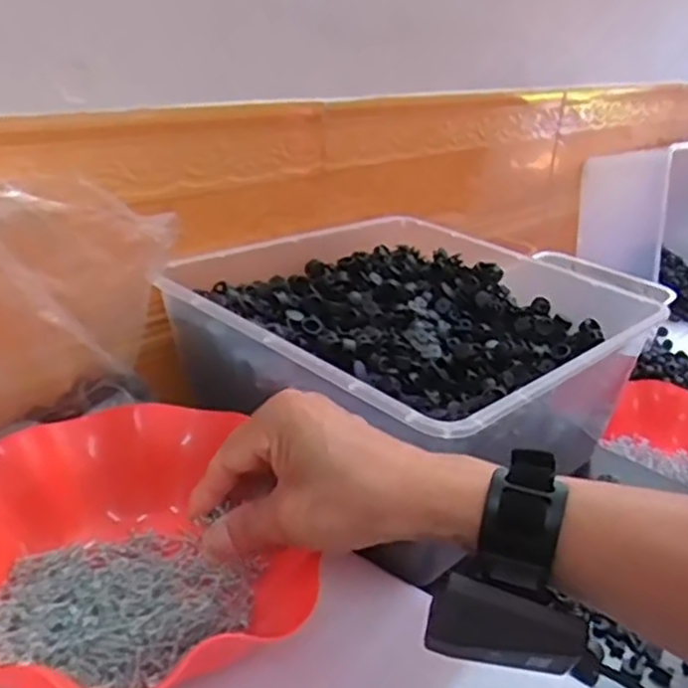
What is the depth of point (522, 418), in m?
0.530
